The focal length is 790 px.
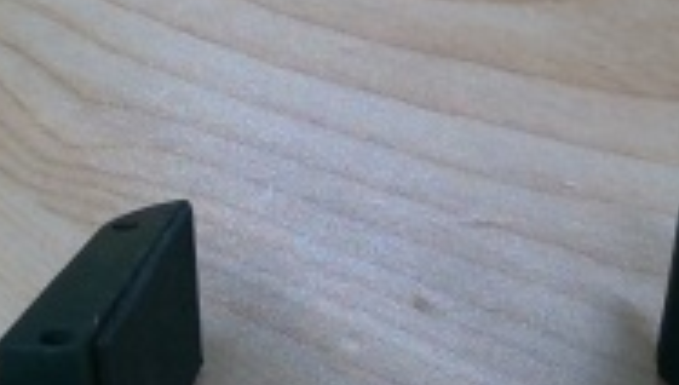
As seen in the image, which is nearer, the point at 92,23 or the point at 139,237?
the point at 139,237

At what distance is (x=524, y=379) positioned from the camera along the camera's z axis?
103 millimetres

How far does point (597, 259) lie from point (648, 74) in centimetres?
3.6

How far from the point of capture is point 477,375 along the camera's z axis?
0.340 ft

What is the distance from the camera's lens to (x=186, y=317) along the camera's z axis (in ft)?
0.296

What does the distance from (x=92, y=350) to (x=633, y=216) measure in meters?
0.081

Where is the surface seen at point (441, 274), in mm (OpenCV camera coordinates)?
(15, 12, 111)

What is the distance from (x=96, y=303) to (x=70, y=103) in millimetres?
67

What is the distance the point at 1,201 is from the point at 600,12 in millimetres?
102

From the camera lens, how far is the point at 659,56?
13.0cm

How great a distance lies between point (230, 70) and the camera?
13.2 cm

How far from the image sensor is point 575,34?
0.436 feet

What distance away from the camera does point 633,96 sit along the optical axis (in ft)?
0.414

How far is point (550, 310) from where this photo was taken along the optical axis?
108mm

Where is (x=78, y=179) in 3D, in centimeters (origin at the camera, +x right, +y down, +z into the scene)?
(-4.0, -0.2, 12.2)

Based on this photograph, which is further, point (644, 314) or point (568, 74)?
point (568, 74)

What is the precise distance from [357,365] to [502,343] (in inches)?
0.79

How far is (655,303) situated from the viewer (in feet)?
0.354

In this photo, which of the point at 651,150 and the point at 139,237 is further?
the point at 651,150

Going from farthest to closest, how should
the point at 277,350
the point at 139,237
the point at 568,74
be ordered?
the point at 568,74 → the point at 277,350 → the point at 139,237

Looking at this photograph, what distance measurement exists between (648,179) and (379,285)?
44 mm

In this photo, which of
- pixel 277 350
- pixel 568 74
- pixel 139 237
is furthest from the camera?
pixel 568 74

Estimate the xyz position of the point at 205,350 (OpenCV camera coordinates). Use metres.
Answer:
(-0.018, 0.022, 0.108)
